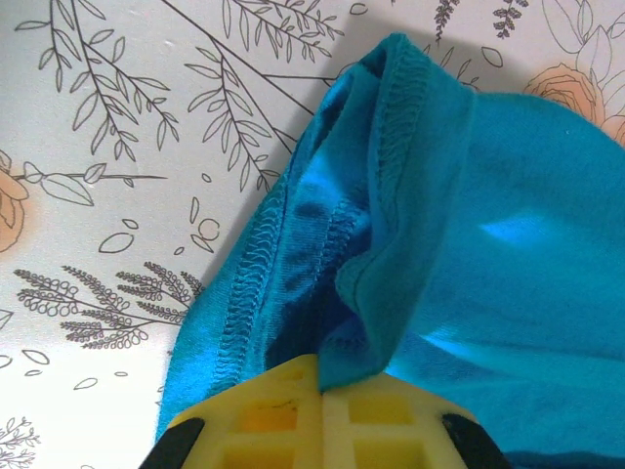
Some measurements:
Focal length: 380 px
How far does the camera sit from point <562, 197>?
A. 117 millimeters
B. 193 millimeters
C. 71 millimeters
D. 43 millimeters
A. 117 millimeters
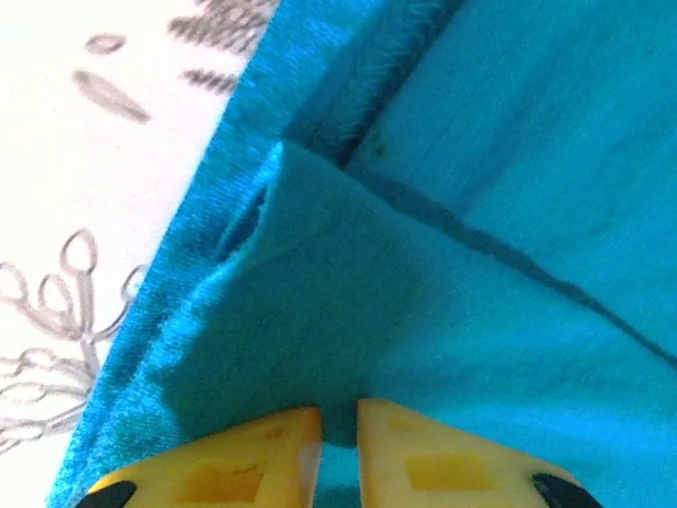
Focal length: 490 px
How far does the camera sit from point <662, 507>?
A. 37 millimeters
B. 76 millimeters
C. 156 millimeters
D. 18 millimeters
C. 156 millimeters
